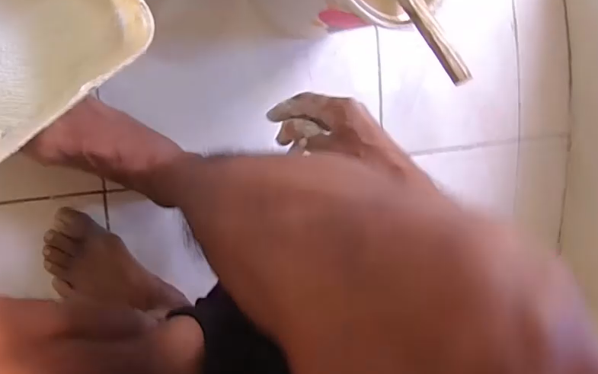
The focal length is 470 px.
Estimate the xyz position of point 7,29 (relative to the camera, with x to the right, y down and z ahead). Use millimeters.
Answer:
(-236, -134, 320)

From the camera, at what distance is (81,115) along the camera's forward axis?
1.359 ft

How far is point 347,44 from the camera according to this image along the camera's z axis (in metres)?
0.63

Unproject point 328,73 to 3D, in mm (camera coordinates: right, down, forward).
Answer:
(44, -150, 625)

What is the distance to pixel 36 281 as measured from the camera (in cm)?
46.3

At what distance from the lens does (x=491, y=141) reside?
0.86 m

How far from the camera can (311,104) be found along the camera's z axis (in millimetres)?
425

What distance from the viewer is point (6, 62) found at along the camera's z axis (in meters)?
0.33

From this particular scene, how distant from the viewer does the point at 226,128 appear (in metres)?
0.58

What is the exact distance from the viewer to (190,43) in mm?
540

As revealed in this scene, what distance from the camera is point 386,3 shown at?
1.450 ft

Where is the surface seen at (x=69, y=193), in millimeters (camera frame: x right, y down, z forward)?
(-248, 8, 469)
